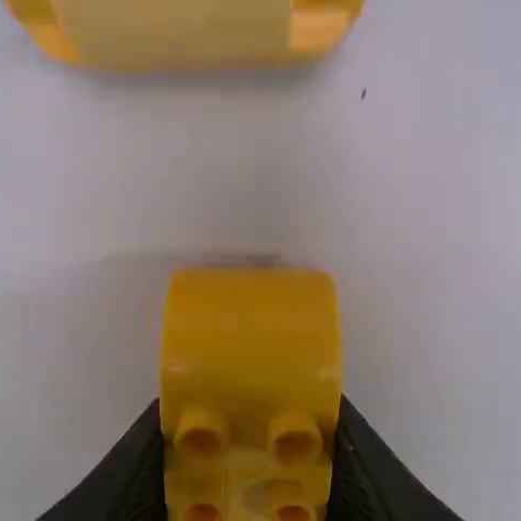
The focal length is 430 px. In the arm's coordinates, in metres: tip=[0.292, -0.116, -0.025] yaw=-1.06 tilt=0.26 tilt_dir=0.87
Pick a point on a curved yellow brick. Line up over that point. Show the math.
Curved yellow brick: at (251, 326)
Going straight down, the gripper lands at: (249, 418)
Offset right in the picture ≈ 0.002 m
Offset up in the picture ≈ 0.026 m
Picture right, in the arm's axes = (cos(yaw), sin(yaw)) = (cos(-1.06), sin(-1.06)) = (0.489, -0.872)
Picture up, in the arm's axes = (-sin(yaw), cos(yaw)) = (0.872, 0.489)
Move = offset right × picture right + offset up × picture up = 0.002 × (0.489, -0.872) + 0.026 × (0.872, 0.489) = (0.024, 0.011) m
Target = tip + move = (0.292, -0.116) + (0.024, 0.011) = (0.316, -0.105) m
Length of the move = √(0.024² + 0.011²) = 0.026 m
Lined up already (within 0.02 m)? 0.026 ≥ 0.02, so no
